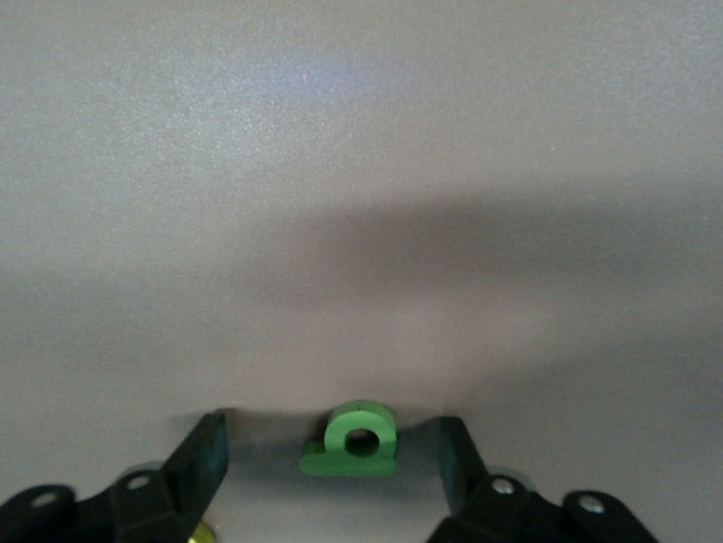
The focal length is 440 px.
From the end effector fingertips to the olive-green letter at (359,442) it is 0.018 m.
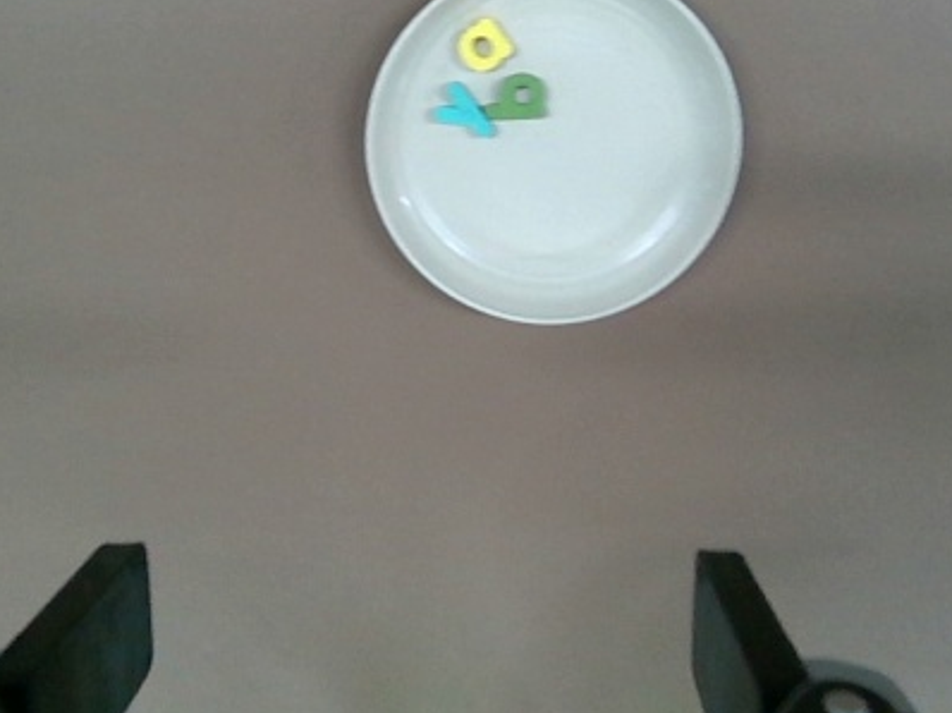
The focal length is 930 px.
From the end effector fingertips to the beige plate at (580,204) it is 0.368 m.
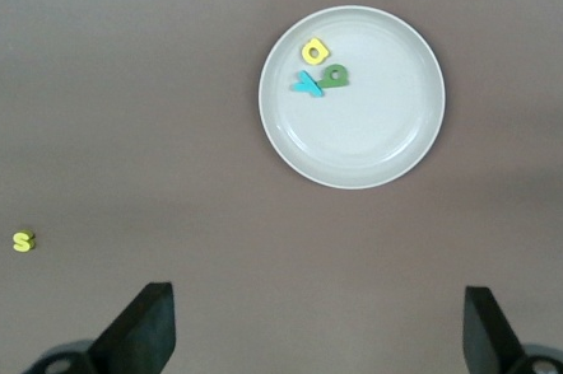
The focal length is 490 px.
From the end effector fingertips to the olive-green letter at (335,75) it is 0.390 m.
